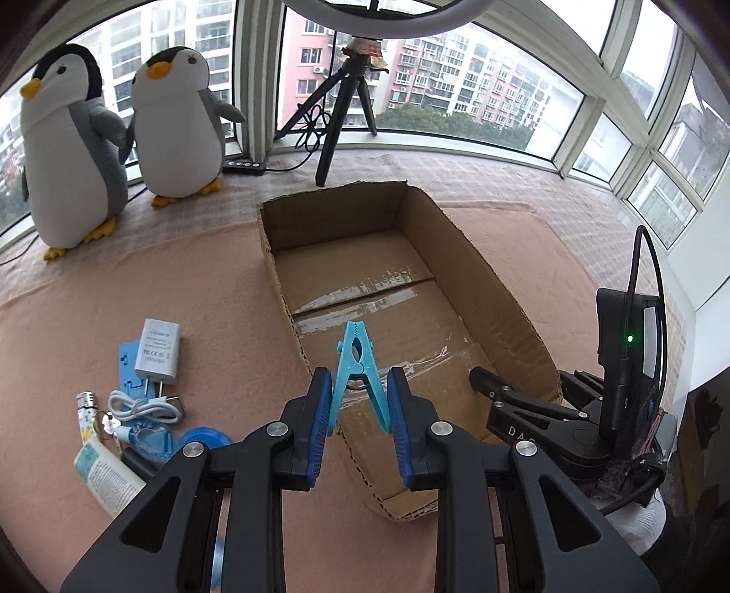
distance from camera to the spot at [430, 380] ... 8.5 in
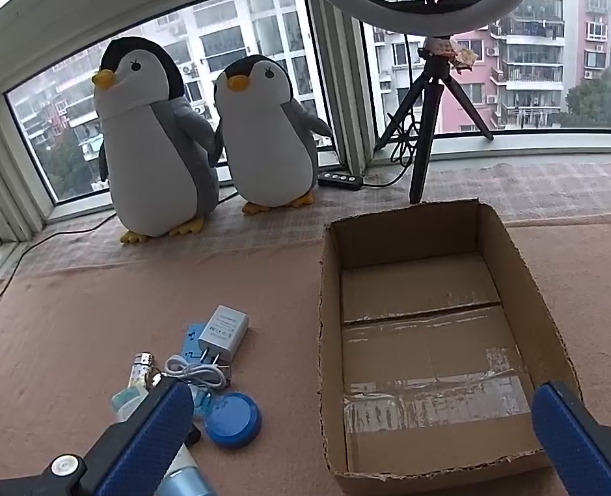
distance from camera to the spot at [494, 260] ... 14.0 in
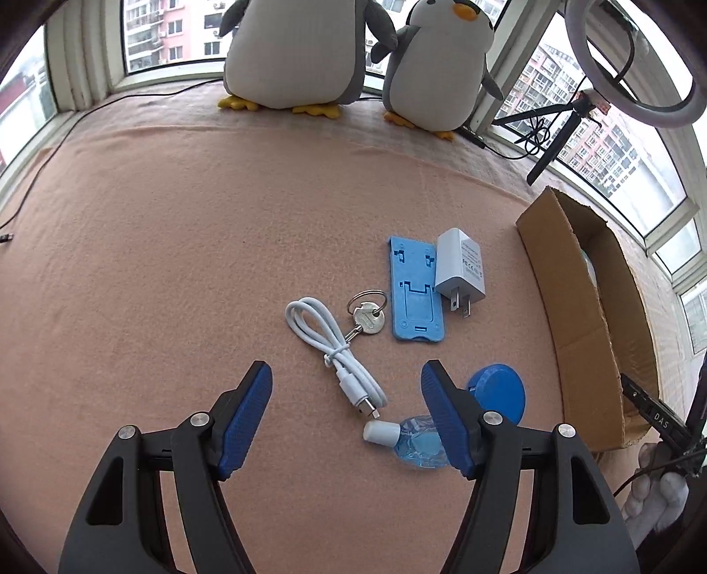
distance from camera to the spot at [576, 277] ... 6.6 in
